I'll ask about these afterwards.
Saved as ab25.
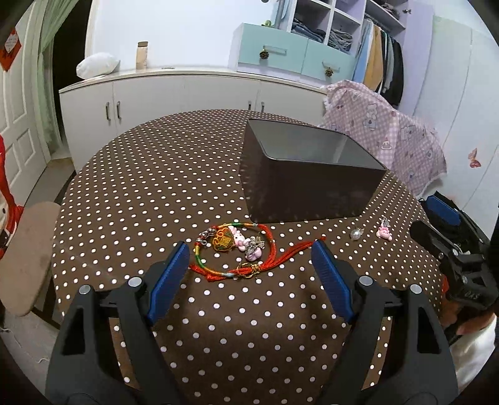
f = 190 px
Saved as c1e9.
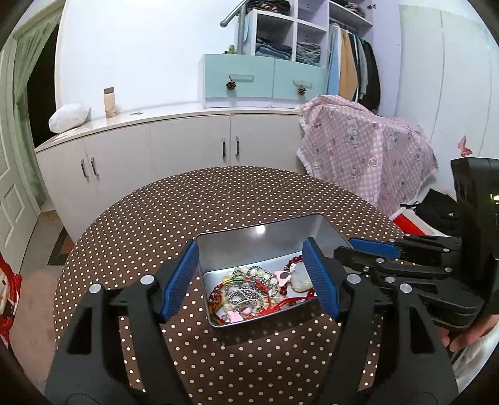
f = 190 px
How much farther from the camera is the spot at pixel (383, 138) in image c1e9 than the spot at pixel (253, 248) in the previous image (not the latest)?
49.4 cm
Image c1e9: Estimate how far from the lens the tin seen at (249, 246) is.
about 20.3 cm
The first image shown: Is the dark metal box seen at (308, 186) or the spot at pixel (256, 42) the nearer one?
the dark metal box seen at (308, 186)
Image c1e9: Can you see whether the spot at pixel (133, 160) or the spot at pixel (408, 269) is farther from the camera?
the spot at pixel (133, 160)
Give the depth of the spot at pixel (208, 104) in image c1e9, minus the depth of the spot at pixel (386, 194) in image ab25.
62.5 cm
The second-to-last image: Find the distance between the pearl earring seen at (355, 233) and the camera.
about 17.2 cm
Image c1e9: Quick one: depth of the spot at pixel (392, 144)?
about 67.7 cm
